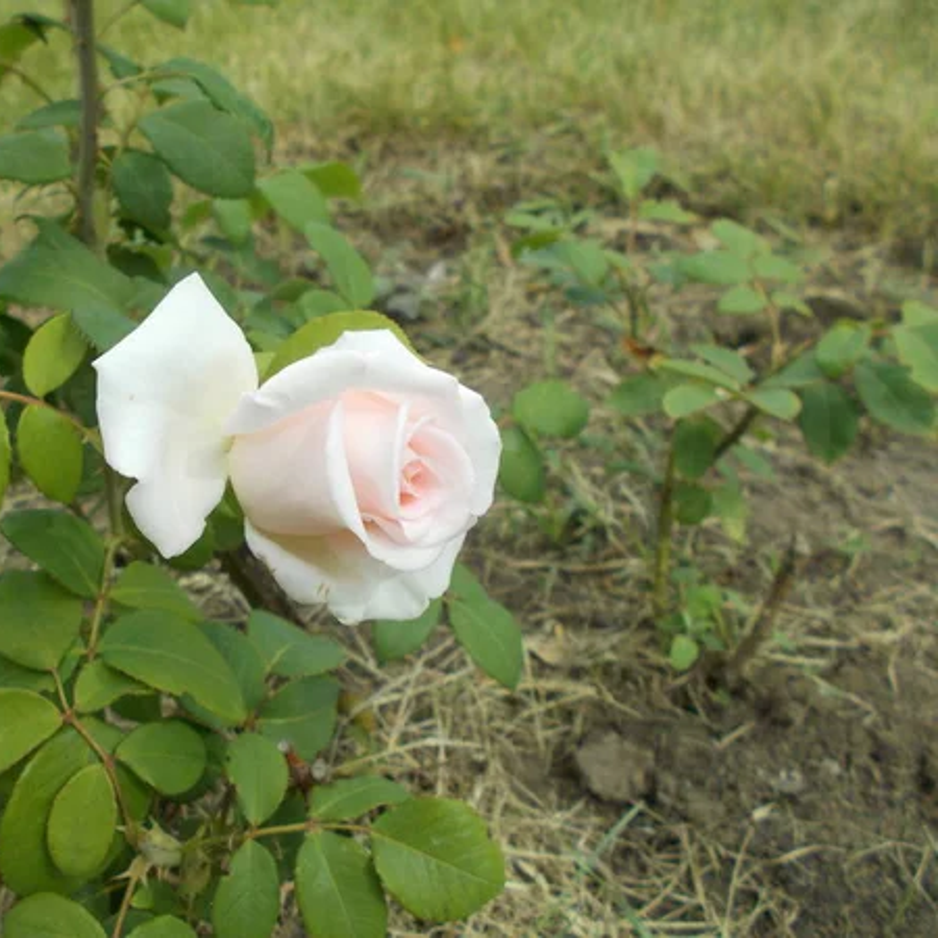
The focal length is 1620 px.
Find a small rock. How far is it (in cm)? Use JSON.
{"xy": [615, 768], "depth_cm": 75.1}
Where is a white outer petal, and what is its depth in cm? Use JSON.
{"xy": [174, 411], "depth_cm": 44.6}
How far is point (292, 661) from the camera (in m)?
0.595
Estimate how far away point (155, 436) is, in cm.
44.1
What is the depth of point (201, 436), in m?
0.453
